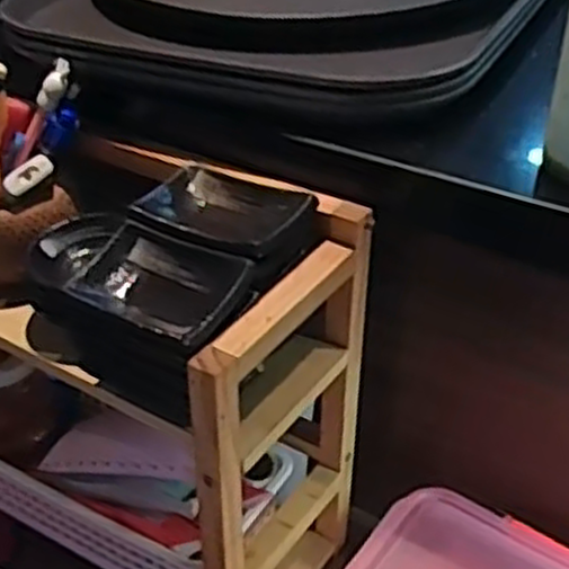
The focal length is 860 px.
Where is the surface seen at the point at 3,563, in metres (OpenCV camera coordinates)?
(-0.233, 0.232, 0.690)

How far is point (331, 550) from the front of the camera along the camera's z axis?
68.1 centimetres

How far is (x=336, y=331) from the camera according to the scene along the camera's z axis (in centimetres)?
56.9

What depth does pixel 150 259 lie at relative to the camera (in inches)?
19.99

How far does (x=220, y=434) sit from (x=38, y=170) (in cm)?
24.8

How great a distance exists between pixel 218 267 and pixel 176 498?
0.178 m

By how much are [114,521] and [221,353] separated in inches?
8.98

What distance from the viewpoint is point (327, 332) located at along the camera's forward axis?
56.8cm

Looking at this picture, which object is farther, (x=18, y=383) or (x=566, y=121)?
(x=18, y=383)

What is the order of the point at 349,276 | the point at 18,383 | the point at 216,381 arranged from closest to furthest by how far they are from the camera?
the point at 216,381, the point at 349,276, the point at 18,383

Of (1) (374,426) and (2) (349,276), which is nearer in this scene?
(2) (349,276)

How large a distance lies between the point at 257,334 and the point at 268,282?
4.1 centimetres

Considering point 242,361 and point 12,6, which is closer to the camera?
point 242,361

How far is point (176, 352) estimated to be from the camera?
459mm

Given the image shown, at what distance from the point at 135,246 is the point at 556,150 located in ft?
0.783

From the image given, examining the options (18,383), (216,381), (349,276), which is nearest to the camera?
(216,381)

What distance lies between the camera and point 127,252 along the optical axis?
1.661ft

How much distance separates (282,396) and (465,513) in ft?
0.612

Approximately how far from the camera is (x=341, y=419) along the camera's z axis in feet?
2.024

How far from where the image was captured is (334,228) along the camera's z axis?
527 mm

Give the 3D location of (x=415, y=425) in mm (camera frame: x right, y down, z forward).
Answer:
(103, 112, 691)

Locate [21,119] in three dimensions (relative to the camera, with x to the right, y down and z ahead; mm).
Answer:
(-189, -118, 613)

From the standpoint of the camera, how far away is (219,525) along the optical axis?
19.80 inches
